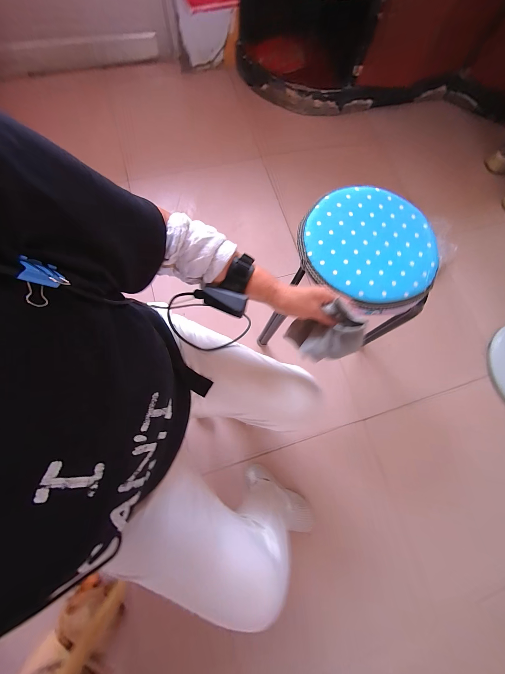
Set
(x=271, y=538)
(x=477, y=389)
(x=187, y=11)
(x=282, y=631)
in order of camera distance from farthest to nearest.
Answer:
(x=187, y=11) > (x=477, y=389) > (x=282, y=631) > (x=271, y=538)

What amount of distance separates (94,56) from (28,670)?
7.208 ft

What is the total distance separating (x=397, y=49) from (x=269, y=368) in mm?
1559

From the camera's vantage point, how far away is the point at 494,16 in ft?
3.225

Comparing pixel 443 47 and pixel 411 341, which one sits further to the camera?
pixel 443 47

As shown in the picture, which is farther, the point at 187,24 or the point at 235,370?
the point at 187,24

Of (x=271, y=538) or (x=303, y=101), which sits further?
(x=303, y=101)

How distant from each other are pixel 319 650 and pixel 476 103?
7.911 feet

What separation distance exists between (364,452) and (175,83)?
1.797 m

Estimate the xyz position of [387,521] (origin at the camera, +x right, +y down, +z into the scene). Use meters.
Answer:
(0.526, 0.717, 0.974)

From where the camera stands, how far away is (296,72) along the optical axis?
1165 mm

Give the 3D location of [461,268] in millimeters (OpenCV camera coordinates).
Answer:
(859, -281, 1010)

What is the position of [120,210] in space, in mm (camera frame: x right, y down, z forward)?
(-131, -126, 246)

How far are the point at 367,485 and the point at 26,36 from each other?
7.484ft

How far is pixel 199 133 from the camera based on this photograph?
3.707 ft

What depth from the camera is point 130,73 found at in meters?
1.215

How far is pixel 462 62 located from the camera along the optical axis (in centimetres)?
116.3

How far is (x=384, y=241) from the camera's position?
50.8 cm

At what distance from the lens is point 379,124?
114.5cm

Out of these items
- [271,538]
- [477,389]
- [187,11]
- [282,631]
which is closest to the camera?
[271,538]

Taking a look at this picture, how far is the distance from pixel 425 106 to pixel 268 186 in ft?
3.112

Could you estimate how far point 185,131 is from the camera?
1.162 meters

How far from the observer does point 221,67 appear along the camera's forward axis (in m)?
1.236
